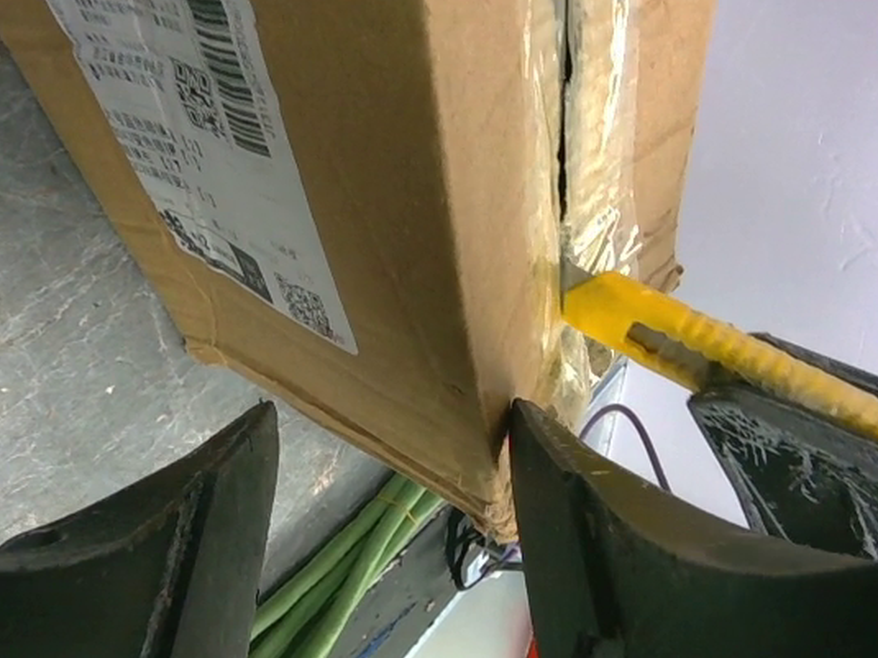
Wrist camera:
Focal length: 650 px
(1) From the camera's perspective, should a hand pushing the yellow cutter handle at (604, 306) sideways away from the gripper start on its right or left side?
Solution: left
(2) Between the claim that the white label at (151, 9) is further left than the yellow cutter handle at (604, 306) and the claim that the yellow cutter handle at (604, 306) is further left than the white label at (151, 9), which is correct, the second claim or the first claim?
Solution: the first claim
(3) In a camera coordinate system whose z axis points into the scene, would the white label at (151, 9) sit at a lower z than the yellow cutter handle at (604, 306)?
Solution: yes
(4) To blur out the white label at (151, 9) for privacy, which half of the image can stay sharp, right or left?
Solution: right
